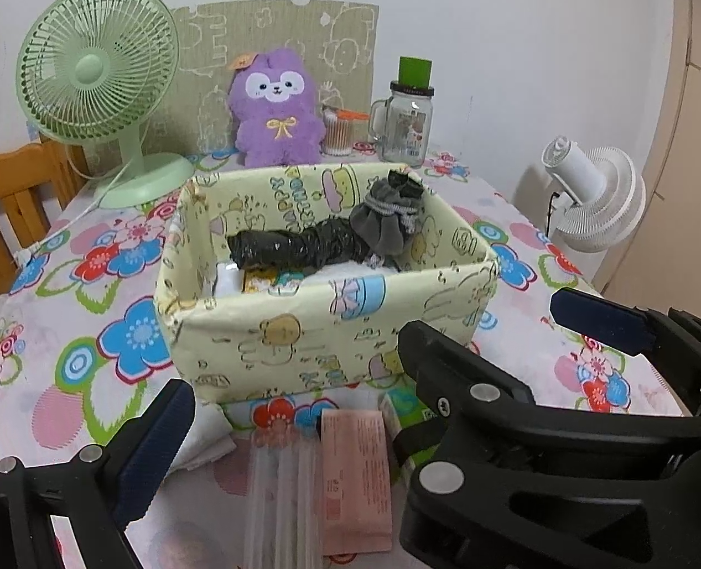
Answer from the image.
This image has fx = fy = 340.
pixel <117, 111> range from camera	295 millimeters.
depth to pixel <427, 196>	259 millimeters.
Euclidean pixel <427, 196>–pixel <535, 165>	725 millimeters.
nearer of pixel <375, 27> and pixel <602, 403>	Pixel <602, 403>.
pixel <208, 255> camera range	265 millimeters.
pixel <295, 28> depth from viewpoint	455 millimeters.
